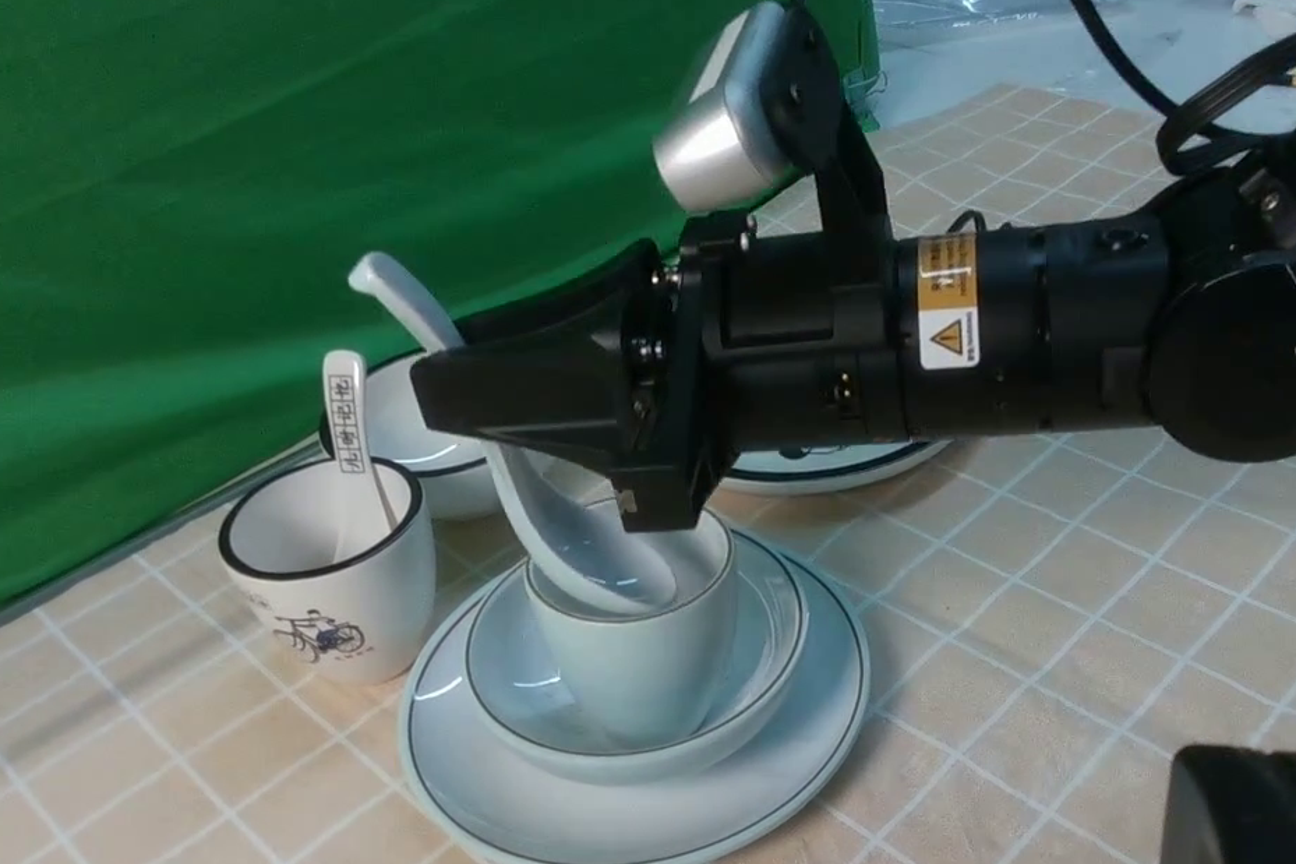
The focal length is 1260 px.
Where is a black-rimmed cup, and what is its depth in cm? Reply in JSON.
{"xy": [341, 603], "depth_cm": 47.0}
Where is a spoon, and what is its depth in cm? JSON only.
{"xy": [600, 564], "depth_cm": 43.6}
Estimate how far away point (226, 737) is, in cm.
50.3
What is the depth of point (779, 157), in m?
0.300
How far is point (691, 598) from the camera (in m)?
0.419
